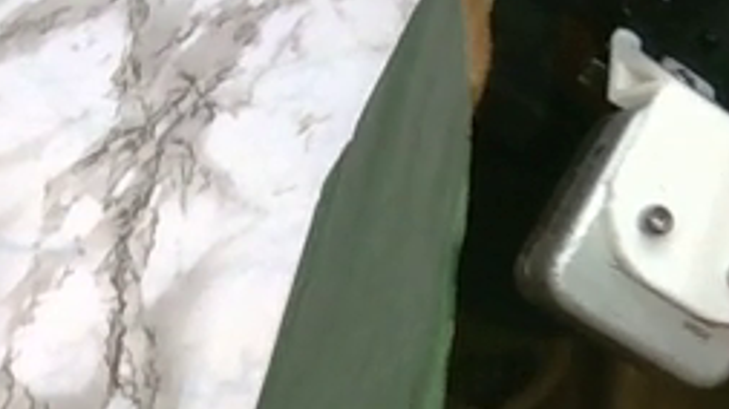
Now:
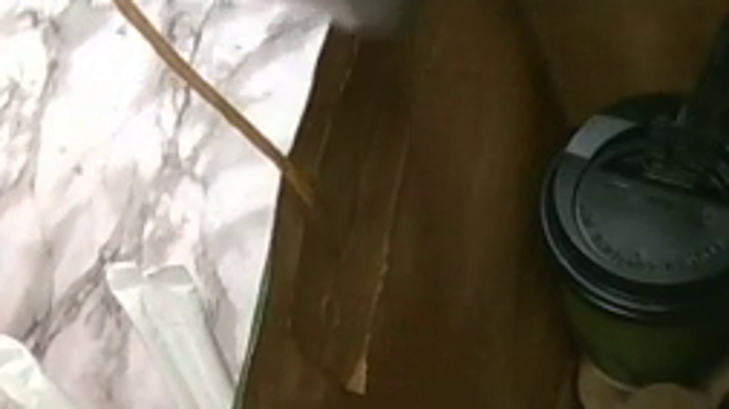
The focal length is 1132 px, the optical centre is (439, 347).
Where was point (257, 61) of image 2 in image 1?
out of view
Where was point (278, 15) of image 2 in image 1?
[11, 12]
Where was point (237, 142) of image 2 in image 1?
out of view
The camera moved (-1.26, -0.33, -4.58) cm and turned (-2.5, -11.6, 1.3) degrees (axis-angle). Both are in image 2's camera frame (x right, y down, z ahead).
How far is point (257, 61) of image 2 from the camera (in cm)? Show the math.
Same point in image 1: out of view, so can't triangulate
Depth by eye: about 66.3 cm
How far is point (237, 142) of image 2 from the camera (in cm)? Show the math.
Same point in image 1: out of view, so can't triangulate
Depth by eye: about 64.0 cm
